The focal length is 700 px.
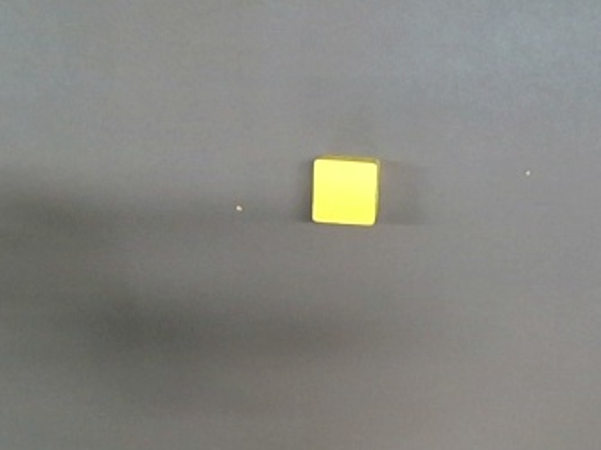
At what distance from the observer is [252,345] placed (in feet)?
2.07

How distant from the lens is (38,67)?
0.62m

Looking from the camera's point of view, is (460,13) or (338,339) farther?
(338,339)

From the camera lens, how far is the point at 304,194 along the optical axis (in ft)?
1.97

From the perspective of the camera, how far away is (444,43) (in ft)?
1.84

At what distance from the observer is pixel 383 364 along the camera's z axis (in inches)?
24.17

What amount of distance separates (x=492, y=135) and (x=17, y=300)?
0.44m

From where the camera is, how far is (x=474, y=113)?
0.56m

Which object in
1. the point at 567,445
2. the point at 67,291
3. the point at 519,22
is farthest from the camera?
the point at 67,291

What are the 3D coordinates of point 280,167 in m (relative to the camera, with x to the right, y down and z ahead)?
(-0.015, -0.047, 0.600)

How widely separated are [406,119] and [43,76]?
302 mm

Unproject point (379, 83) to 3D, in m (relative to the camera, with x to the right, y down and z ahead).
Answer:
(0.065, -0.115, 0.574)

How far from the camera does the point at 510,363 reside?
59.4 cm

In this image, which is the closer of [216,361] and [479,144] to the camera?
[479,144]

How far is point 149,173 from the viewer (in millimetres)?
620

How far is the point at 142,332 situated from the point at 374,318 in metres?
0.21

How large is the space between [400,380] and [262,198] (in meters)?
0.20

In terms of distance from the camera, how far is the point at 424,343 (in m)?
0.60

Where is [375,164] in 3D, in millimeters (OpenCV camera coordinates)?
(59, -47, 541)

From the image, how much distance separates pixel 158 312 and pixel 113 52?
222 millimetres

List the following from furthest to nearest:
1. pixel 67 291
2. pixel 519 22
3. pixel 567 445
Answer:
pixel 67 291
pixel 567 445
pixel 519 22

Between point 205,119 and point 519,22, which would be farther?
point 205,119

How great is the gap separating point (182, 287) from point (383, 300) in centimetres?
17.8
